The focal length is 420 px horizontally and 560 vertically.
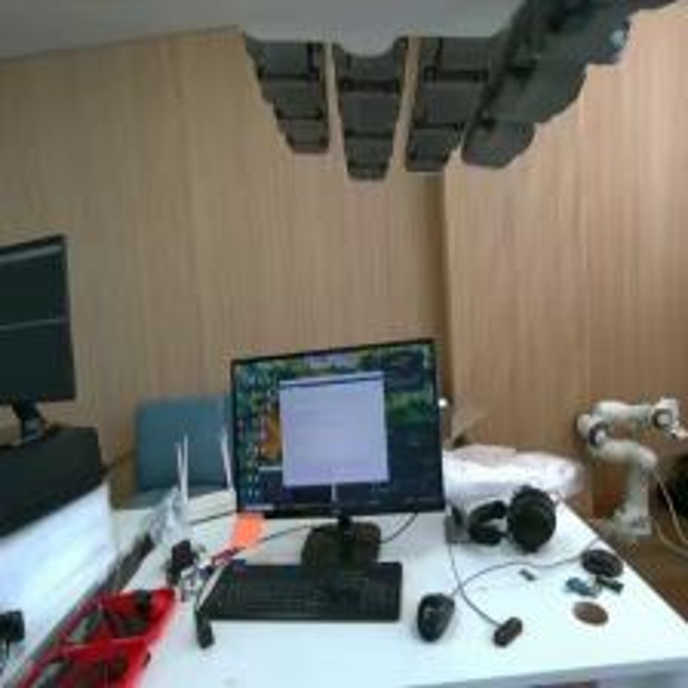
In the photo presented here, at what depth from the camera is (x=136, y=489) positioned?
2.665 metres

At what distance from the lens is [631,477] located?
251.2cm

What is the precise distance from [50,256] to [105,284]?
200.7 centimetres

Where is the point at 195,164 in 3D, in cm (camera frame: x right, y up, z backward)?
(-104.9, 92.0, -286.9)

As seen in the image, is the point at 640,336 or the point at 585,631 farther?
the point at 640,336

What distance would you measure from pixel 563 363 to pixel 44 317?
2.664 metres

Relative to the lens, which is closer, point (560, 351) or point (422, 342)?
point (422, 342)

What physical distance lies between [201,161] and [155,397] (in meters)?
1.274

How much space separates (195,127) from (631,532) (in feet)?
11.146

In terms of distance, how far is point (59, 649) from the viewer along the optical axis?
847mm

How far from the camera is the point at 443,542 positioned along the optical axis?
3.555 ft

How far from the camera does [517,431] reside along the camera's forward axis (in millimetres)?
2635

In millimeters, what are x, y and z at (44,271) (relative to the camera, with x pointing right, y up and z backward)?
(-815, 143, -1119)

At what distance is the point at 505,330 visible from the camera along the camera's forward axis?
2606mm

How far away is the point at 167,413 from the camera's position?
105.44 inches

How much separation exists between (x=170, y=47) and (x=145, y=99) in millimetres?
314

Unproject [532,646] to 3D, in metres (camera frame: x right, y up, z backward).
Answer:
(0.333, -0.414, -0.754)

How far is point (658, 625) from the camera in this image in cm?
76.6

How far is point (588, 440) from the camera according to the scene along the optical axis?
2470 millimetres

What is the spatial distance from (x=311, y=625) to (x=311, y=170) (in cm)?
239.3

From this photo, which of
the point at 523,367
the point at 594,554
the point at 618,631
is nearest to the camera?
the point at 618,631

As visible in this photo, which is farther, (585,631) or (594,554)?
(594,554)

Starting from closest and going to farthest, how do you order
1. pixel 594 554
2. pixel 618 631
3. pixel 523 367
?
pixel 618 631 < pixel 594 554 < pixel 523 367
